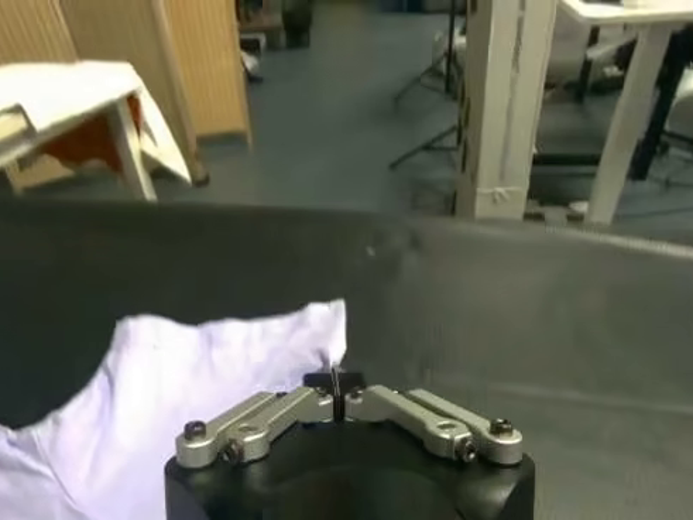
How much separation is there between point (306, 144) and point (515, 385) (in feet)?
8.094

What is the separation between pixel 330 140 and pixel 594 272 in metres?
2.421

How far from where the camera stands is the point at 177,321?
0.302 m

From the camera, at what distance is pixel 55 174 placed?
2.095 m

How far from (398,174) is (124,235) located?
1930 millimetres

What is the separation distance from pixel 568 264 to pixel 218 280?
24.4 centimetres

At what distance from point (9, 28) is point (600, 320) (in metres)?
2.408

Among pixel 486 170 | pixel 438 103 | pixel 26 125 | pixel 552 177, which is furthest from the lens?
pixel 438 103

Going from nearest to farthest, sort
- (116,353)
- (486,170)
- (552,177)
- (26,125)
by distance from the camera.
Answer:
1. (116,353)
2. (26,125)
3. (486,170)
4. (552,177)

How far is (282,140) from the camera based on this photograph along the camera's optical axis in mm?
2672

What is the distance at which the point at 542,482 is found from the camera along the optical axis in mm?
209

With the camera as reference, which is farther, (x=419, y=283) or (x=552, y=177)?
(x=552, y=177)

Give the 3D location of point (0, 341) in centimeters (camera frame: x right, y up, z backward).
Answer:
(-23.6, -5.5, -29.6)

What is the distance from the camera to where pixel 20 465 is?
214 millimetres

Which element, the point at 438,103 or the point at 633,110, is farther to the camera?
the point at 438,103

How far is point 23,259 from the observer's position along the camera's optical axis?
1.220 ft

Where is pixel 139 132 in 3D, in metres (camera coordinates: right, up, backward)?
(-0.490, 0.301, -1.060)

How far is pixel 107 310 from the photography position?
1.033 feet

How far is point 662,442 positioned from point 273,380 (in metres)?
0.191

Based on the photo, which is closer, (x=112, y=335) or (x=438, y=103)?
(x=112, y=335)

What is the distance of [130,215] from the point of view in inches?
16.46

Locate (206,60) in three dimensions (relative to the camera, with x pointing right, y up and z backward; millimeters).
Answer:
(-685, 976, -2228)

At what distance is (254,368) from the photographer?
10.40 inches
